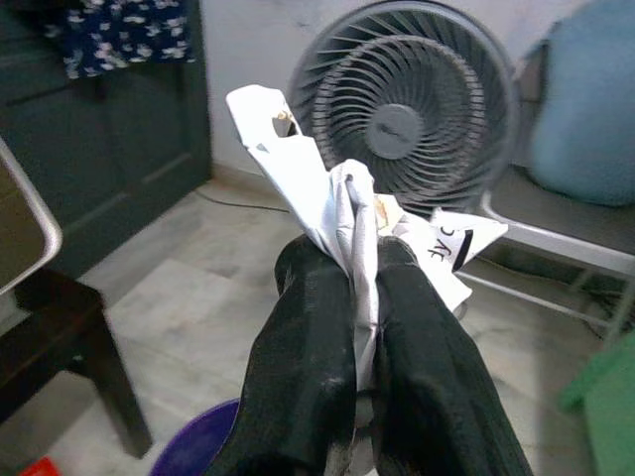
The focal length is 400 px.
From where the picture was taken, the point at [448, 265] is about 104mm away.
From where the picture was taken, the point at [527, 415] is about 908mm away.
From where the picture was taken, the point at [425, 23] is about 414mm away.
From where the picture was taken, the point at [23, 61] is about 853mm away.
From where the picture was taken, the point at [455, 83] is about 431mm away.
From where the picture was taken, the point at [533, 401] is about 935mm away.
